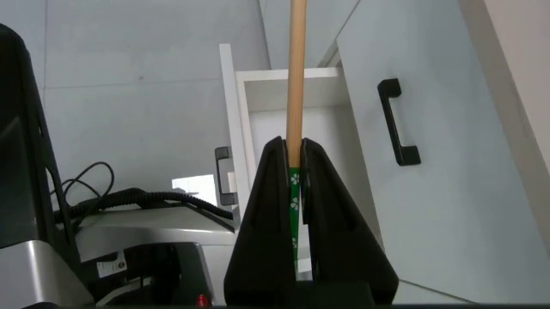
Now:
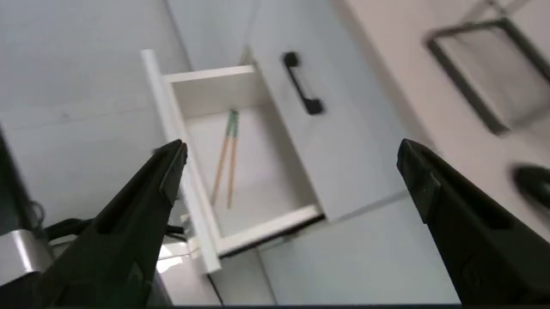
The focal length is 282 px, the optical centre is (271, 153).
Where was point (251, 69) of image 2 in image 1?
[334, 73]
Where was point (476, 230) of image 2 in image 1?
on the gripper
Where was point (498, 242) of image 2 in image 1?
on the gripper
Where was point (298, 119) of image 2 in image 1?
[379, 153]
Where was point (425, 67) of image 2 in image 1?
out of view
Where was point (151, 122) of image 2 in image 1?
[218, 95]
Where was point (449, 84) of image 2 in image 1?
out of view
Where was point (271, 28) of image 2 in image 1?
[370, 37]
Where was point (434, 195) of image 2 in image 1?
on the gripper
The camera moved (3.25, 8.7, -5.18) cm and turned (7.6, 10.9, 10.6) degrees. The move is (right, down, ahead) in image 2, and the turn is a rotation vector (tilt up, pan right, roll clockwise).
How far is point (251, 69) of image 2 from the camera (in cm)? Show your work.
Match in image 1: (334, 73)
Lens distortion: small
Corrected for the turn = (334, 73) rotated by (-7.6, -10.9, -10.6) degrees = (267, 108)
Disparity in y = 108 - 69 = 39 px
Pixels from centre = 108 - 153 = -45 px
Depth = (focal length × move down - pixels from centre × move ahead) / disparity = (282 × 8.7 - (-45) × (-5.18)) / 39 = (2453.4 - 233.1) / 39 = 2220.3 / 39 = 56.9 cm
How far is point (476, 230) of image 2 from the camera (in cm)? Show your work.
Match in image 1: it moves with the camera, so can't triangulate
Depth ≈ 7.3 cm
